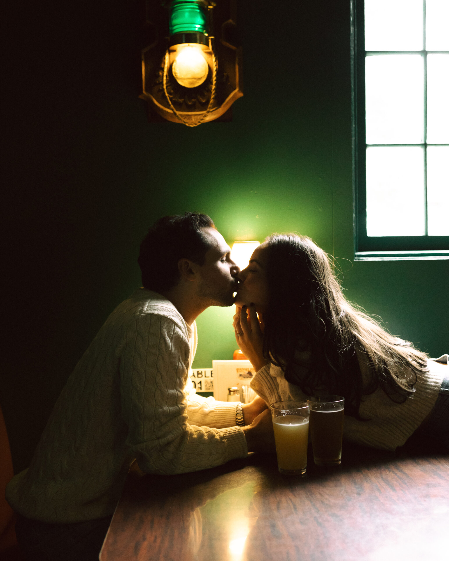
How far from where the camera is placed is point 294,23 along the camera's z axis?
6.42ft

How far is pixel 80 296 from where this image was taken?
6.57 ft

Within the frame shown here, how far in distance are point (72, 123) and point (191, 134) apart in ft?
1.71

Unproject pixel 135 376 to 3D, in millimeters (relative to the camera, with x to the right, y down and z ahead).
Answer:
(-217, 234, 1103)

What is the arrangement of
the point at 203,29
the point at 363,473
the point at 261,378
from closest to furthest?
the point at 363,473
the point at 261,378
the point at 203,29

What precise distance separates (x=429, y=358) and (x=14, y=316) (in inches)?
72.0

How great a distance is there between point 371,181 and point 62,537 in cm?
183

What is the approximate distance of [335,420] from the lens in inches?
42.4

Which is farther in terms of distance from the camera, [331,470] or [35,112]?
[35,112]

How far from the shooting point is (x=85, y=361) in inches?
49.2

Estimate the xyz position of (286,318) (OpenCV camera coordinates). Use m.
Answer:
(0.19, 0.11, 1.35)

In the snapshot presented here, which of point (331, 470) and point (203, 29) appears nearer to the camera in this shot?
point (331, 470)

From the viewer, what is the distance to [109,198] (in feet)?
6.53

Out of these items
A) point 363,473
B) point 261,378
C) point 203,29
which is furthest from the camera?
point 203,29

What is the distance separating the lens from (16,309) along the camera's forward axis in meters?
1.99

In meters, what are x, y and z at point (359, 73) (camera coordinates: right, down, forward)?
(0.61, -0.94, 2.06)

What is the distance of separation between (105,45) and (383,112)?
1.28 metres

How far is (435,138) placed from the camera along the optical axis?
83.5 inches

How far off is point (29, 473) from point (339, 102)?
1830 mm

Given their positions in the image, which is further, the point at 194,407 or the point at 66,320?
the point at 66,320

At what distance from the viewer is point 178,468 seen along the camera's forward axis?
42.4 inches

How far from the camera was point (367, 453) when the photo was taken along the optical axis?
117cm

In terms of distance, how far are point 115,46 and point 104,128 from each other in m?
0.35
